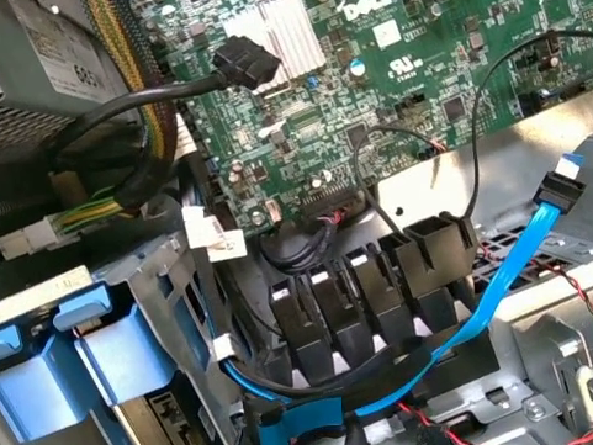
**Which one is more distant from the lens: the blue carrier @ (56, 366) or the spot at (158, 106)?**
The spot at (158, 106)

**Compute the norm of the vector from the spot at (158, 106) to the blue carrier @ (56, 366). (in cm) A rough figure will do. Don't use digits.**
Eleven centimetres

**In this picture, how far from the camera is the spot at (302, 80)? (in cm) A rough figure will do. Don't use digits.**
Twenty-eight centimetres

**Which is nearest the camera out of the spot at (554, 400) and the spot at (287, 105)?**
The spot at (554, 400)

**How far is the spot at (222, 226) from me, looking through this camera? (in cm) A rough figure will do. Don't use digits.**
Twenty-four centimetres

